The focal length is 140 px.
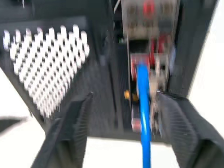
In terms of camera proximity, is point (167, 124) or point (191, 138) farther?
point (167, 124)

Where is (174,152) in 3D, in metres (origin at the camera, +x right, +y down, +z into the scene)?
(0.035, 0.038, 0.079)

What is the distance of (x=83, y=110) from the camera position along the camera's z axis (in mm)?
75

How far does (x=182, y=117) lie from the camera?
0.069 m

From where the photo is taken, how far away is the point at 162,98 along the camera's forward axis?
93mm

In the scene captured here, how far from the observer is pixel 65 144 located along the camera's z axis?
0.060 m

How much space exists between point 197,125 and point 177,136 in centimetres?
1.4

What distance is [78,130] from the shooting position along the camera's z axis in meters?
0.066

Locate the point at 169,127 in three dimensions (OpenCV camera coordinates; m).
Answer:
(0.033, 0.025, 0.083)

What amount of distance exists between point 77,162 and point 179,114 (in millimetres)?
55

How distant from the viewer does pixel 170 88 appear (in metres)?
0.153

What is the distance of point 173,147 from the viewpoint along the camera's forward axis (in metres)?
0.080

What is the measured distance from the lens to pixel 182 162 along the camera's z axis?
0.230 feet

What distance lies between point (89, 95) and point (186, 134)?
6.2 cm

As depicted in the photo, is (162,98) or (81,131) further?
(162,98)
